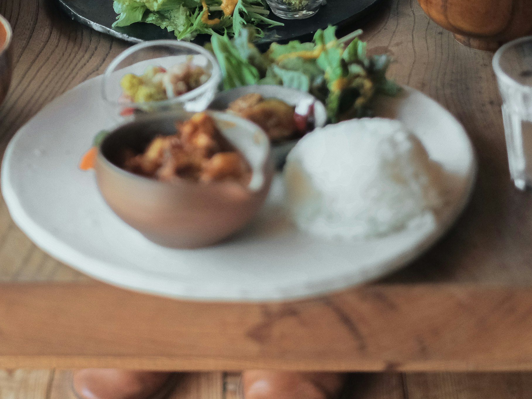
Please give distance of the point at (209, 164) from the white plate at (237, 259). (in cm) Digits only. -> 5.6
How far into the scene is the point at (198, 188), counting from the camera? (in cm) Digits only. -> 79.8
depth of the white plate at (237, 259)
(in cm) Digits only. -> 82.3
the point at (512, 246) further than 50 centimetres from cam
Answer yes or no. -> yes
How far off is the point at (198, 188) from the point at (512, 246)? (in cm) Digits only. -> 18.7
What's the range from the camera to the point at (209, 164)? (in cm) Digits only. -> 81.6
